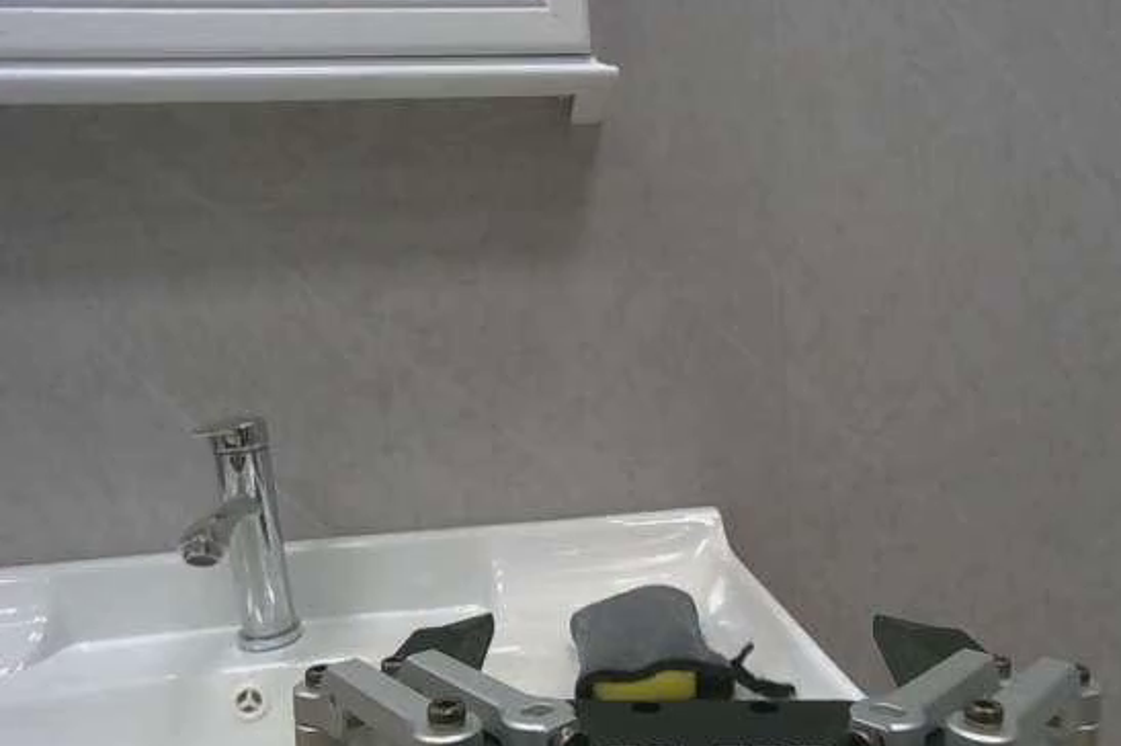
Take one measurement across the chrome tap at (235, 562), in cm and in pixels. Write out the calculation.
Physical size ≈ 19.3 cm
Endpoints: (213, 425), (250, 650)
Size in the image = √((250 - 213)² + (650 - 425)²) = 228 px
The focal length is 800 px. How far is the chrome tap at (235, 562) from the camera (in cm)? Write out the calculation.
Distance = focal length × physical size / size in the image = 800 × 19.3 / 228 = 67.7 cm
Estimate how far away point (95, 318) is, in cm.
68.6
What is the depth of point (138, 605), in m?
0.693
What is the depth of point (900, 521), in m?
0.827
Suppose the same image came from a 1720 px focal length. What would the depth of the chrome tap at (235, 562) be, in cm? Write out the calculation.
Distance = focal length × physical size / size in the image = 1720 × 19.3 / 228 = 145.6 cm
